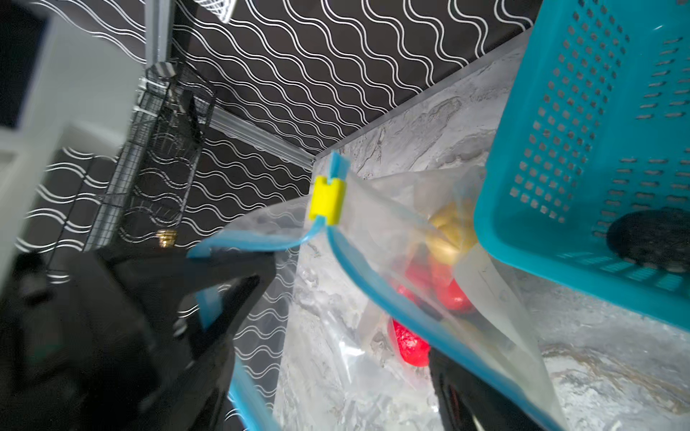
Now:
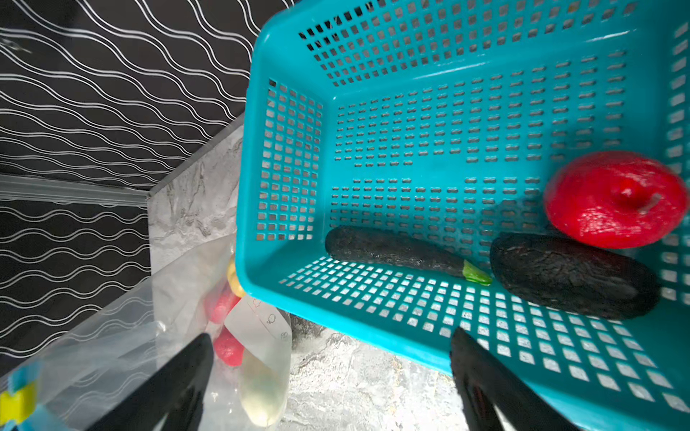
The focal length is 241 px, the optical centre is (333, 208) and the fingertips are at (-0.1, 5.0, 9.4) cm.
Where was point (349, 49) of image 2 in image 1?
out of view
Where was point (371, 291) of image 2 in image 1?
out of view
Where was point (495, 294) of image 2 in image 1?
out of view
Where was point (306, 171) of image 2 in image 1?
[580, 138]
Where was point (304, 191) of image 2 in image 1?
[570, 157]
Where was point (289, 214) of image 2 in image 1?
[544, 182]
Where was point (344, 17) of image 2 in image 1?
out of view
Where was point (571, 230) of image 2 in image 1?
out of view
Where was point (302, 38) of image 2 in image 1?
out of view
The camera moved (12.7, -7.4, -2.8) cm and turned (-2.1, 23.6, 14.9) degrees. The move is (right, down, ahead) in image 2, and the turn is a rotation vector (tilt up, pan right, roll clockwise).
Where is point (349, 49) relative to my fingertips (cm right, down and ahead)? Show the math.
Same point in image 1: out of view, so can't triangulate
Estimated depth: about 24.7 cm
Right of the camera: about 1.7 cm
Down from the camera: about -15.4 cm
Offset = (right, down, depth) - fingertips = (1.7, -15.4, 24.7) - (-0.1, 5.0, 9.4) = (1.8, -20.4, 15.3) cm
Between the fingers? no
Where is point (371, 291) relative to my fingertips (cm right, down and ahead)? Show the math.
Same point in image 1: out of view, so can't triangulate
Estimated depth: about 21.7 cm
Right of the camera: about 3.5 cm
Down from the camera: about 7.0 cm
Offset = (right, down, depth) - fingertips = (3.5, 7.0, 21.7) - (-0.1, 5.0, 9.4) = (3.6, 2.0, 12.3) cm
Between the fingers? no
